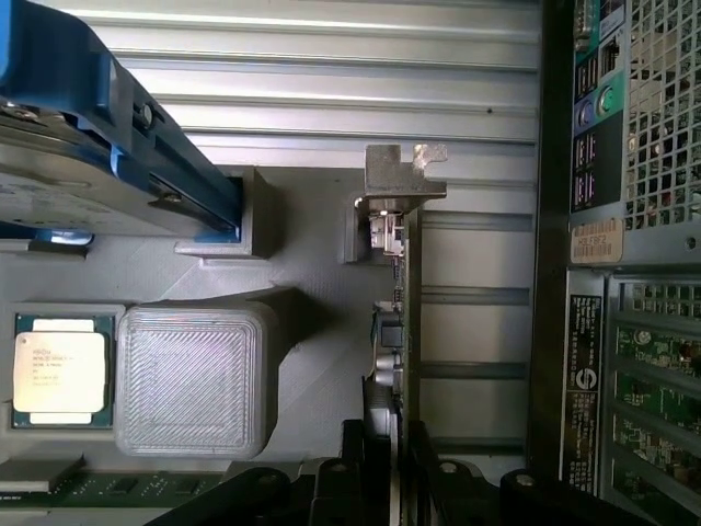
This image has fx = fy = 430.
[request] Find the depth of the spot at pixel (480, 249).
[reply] ~22.2 centimetres.
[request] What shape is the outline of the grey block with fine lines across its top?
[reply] It is roughly square with rounded corners.
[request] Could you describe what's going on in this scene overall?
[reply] A black gripper at the bottom of the view is at a circuit board with a metal bracket, seen edge-on above a grey fixture. Other computer parts sit nearby, including a processor chip and a metal part with a blue frame. A computer chassis with ports and vents stands on the right, and ridged metal lies behind the fixture.
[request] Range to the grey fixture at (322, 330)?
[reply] ~21.5 centimetres.
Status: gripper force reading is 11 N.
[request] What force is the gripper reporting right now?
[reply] The gripper is reporting a force of 11 N.
